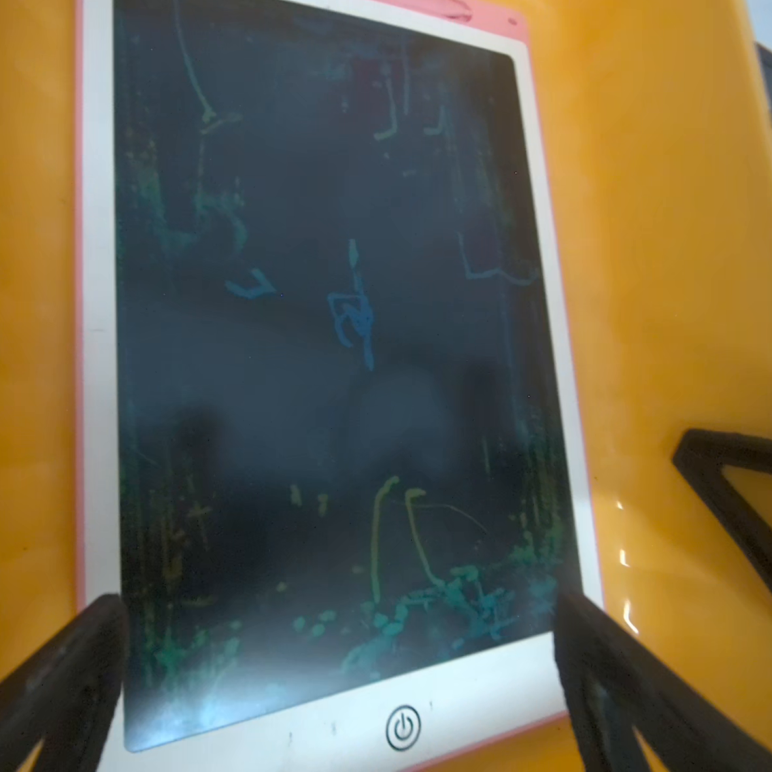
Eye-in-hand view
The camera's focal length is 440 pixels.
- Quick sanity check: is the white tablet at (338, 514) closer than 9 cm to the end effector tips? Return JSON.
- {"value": true}
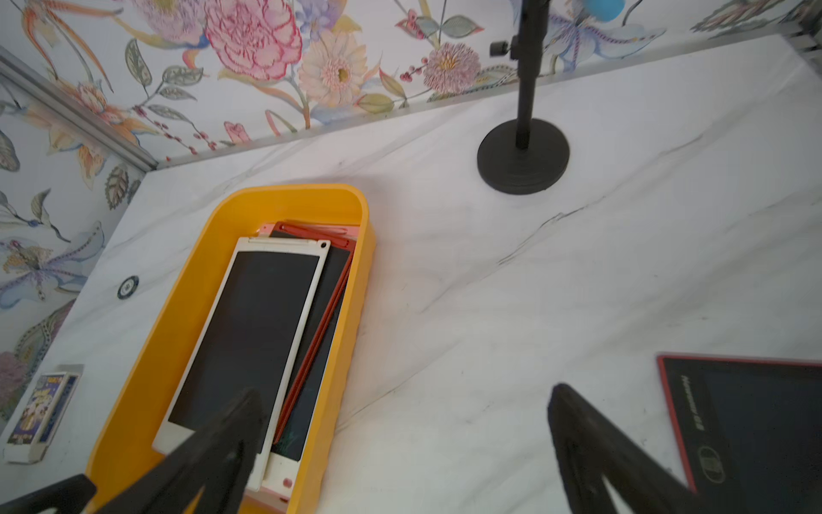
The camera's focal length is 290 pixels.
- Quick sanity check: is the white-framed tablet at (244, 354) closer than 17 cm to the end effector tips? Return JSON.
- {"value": false}
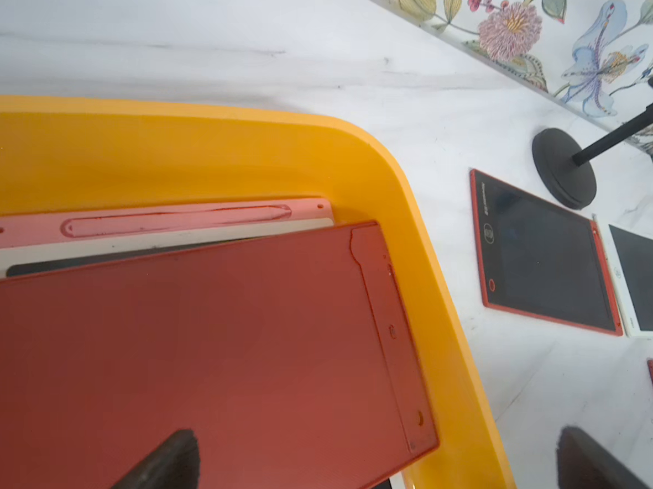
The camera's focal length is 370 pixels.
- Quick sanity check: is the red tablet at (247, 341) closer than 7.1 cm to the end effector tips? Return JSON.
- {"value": false}
